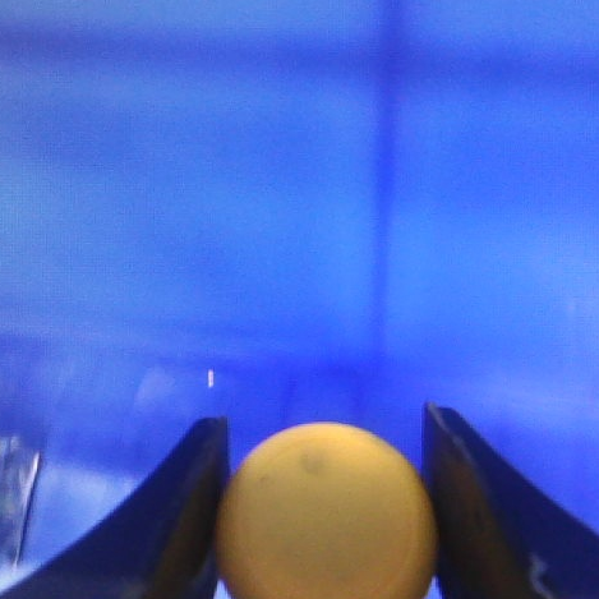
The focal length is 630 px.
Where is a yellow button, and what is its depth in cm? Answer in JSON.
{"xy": [325, 525], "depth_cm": 9.5}
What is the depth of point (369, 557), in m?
0.093
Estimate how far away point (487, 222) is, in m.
0.131
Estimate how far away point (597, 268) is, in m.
0.140
